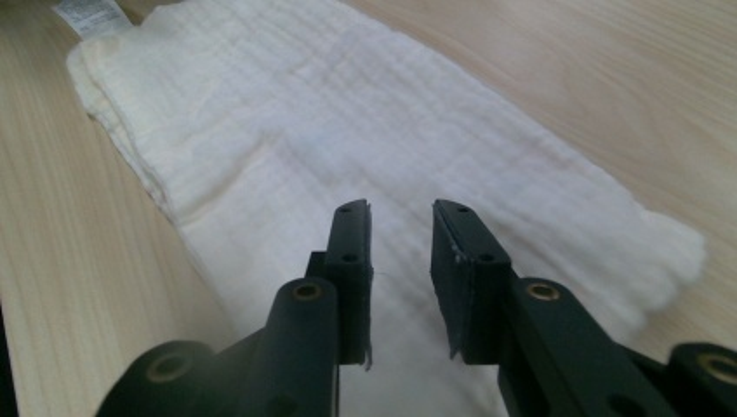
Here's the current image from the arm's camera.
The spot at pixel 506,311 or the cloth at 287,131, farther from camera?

The cloth at 287,131 lies farther out.

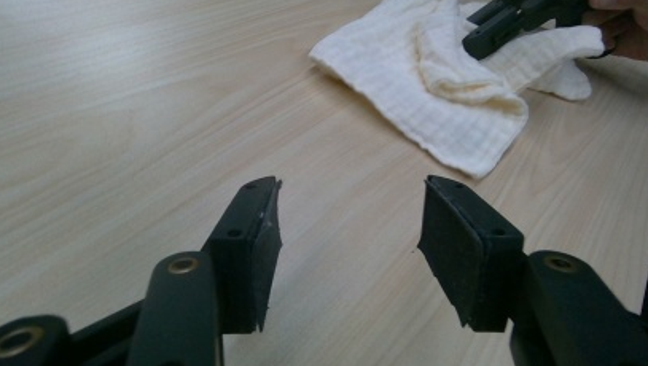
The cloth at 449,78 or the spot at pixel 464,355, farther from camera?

The cloth at 449,78 lies farther out.

